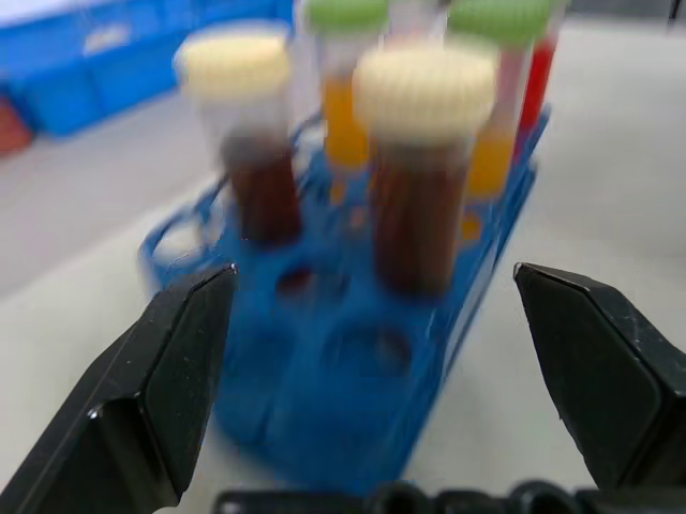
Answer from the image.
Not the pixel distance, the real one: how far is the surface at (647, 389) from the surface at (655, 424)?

Measured point to point, the surface at (647, 389) and the surface at (655, 424) are 0.5 centimeters apart.

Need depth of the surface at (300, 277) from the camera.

In this image, the depth of the surface at (300, 277) is roughly 15.6 centimeters.

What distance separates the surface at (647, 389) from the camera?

The z-distance from the camera to the surface at (647, 389) is 6.1 centimeters.

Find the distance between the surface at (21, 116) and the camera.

The surface at (21, 116) sits 35.7 centimeters from the camera.

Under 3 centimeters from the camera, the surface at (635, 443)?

Nope

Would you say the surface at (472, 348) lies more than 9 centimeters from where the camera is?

Yep

